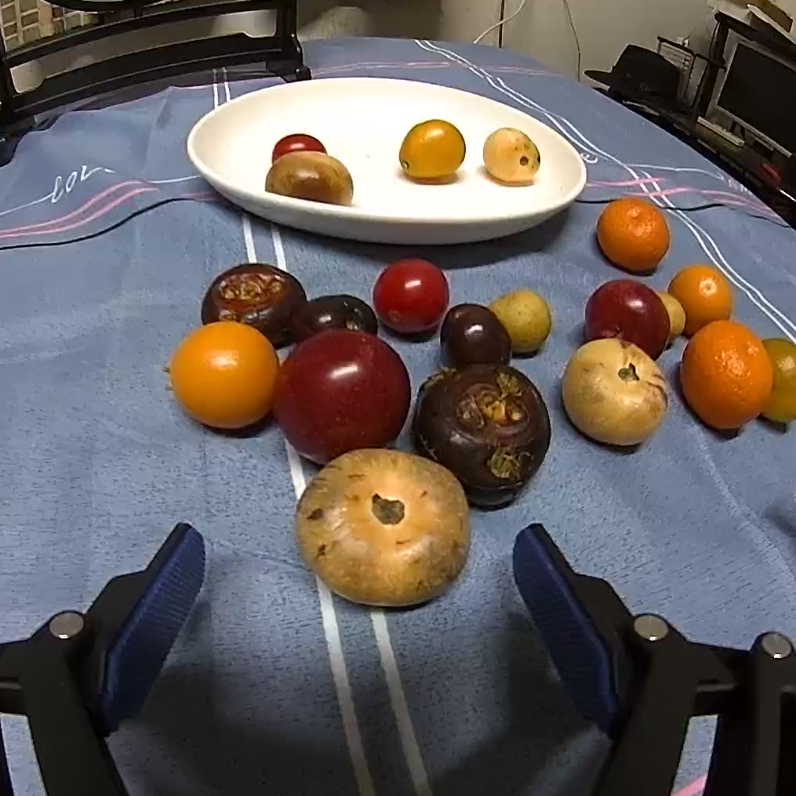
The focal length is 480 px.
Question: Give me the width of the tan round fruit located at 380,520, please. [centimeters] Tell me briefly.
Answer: About 4.4 cm, judging by the image.

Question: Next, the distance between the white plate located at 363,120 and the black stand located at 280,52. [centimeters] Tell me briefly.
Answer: That's roughly 23.5 cm.

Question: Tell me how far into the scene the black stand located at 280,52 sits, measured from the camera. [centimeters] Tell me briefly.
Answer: About 45.2 cm.

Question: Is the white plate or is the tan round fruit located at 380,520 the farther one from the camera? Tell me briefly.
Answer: The white plate, I'd say.

